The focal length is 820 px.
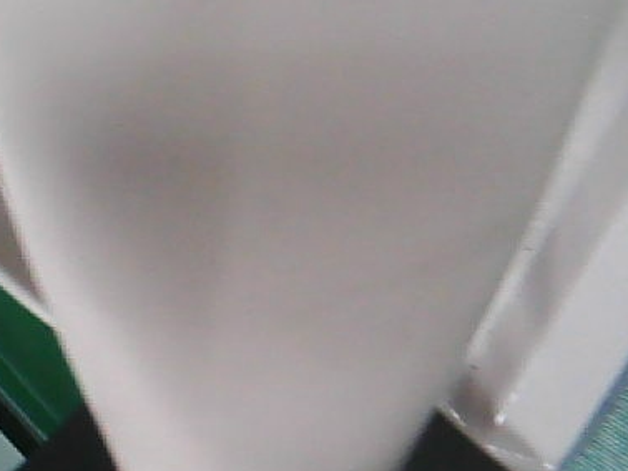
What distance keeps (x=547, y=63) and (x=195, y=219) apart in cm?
3.6

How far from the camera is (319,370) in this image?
2.76 inches

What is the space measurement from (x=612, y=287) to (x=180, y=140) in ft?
0.490

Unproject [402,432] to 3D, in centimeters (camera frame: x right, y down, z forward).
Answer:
(0.8, 1.8, 7.7)

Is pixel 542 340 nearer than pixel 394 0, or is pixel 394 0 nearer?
pixel 394 0

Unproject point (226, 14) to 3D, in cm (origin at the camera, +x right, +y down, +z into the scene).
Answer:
(-0.7, -1.7, 6.1)

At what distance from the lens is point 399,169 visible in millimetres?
66

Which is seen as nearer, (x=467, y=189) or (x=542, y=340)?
(x=467, y=189)

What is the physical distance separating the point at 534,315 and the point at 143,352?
145 millimetres

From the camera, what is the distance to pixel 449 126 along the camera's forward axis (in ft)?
0.218

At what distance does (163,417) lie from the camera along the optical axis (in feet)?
0.231

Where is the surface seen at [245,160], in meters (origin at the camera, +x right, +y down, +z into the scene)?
(-0.005, -0.006, 0.062)

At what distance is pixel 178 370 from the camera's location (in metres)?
0.069

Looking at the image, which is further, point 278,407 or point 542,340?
point 542,340

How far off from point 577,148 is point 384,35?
5.21 inches

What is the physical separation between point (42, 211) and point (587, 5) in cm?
5.7

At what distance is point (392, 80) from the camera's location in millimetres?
64

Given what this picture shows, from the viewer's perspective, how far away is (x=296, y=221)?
6.5 centimetres

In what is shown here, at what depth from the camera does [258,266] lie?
66mm

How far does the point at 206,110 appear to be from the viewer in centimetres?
6.2

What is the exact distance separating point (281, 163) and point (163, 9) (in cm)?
1.5
